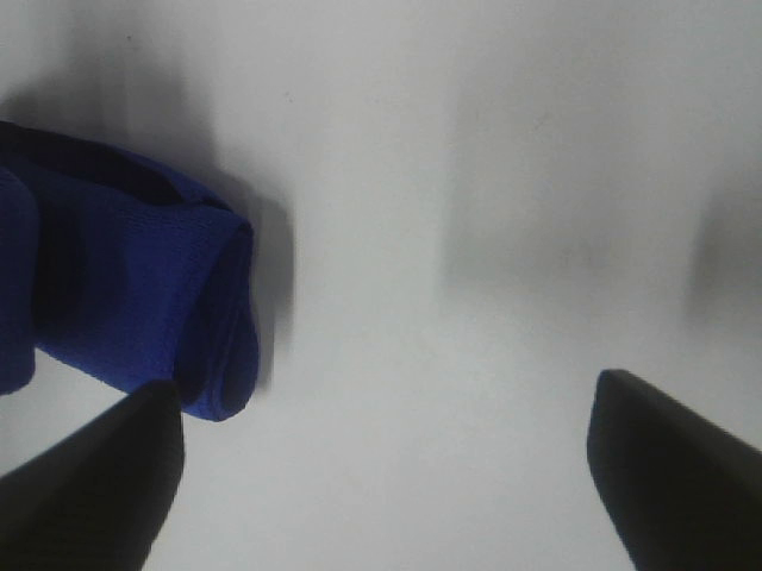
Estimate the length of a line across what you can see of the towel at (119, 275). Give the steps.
True size ≈ 7.6 cm
Edges: (86, 371), (159, 163)
Size in pixels = √((159 - 86)² + (371 - 163)²) = 220 px
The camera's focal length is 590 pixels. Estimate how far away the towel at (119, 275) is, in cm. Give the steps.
Depth = focal length · true size / size in pixels = 590 · 7.6 / 220 = 20.4 cm
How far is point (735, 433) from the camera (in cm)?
15.5
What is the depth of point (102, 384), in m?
0.272
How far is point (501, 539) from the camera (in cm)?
19.3
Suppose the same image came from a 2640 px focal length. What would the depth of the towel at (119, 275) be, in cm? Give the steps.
Depth = focal length · true size / size in pixels = 2640 · 7.6 / 220 = 91.2 cm
